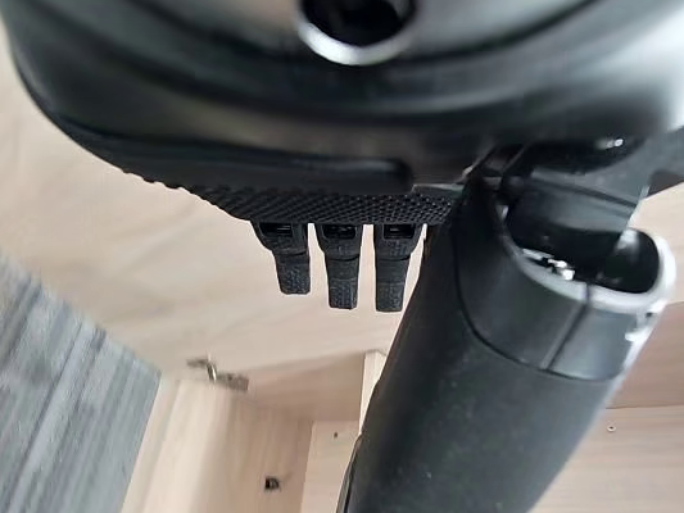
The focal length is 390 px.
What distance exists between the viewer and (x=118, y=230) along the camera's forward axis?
1.286ft

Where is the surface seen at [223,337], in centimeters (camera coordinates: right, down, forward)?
(-14.2, 10.0, 48.5)

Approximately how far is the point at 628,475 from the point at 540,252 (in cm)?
62.7

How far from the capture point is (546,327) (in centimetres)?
5.3

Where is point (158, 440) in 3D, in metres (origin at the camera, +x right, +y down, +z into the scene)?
(-0.270, 0.274, 0.591)

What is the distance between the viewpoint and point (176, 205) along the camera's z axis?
35.0 cm

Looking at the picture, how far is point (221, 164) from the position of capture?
6.5cm

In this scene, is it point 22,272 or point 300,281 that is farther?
point 22,272

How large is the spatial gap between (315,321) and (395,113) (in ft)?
1.24

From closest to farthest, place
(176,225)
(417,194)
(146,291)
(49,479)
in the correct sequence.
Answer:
(417,194) < (176,225) < (146,291) < (49,479)

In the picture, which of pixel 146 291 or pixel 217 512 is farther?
pixel 217 512

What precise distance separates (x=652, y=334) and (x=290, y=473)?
25.78 inches

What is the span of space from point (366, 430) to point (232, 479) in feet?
2.17

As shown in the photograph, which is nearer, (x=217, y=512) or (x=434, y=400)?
(x=434, y=400)

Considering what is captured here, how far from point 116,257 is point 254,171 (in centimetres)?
41.5

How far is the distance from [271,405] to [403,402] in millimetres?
584

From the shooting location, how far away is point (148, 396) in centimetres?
63.6

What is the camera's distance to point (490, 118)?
0.169 feet

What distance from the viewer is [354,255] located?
0.541 ft

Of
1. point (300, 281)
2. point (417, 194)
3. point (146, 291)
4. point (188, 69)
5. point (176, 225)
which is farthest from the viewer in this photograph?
point (146, 291)

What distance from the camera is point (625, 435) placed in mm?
502

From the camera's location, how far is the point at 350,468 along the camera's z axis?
9.4 centimetres

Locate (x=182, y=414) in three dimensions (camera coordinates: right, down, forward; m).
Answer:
(-0.242, 0.244, 0.611)
